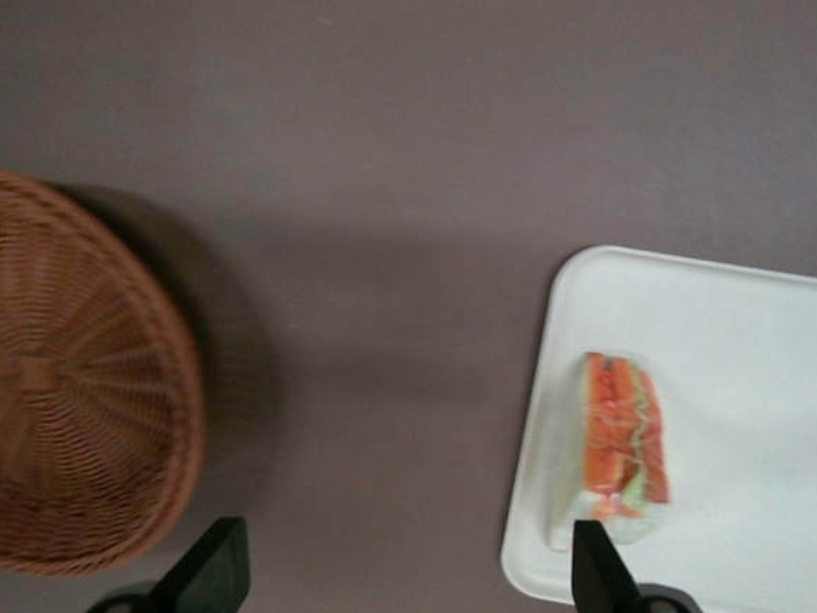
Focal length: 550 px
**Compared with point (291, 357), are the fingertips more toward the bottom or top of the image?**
The fingertips are nearer the bottom of the image than point (291, 357).

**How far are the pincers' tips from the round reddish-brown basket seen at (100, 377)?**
Something like 13.7 in.

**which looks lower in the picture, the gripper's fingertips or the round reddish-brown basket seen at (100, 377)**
The gripper's fingertips are lower in the picture.

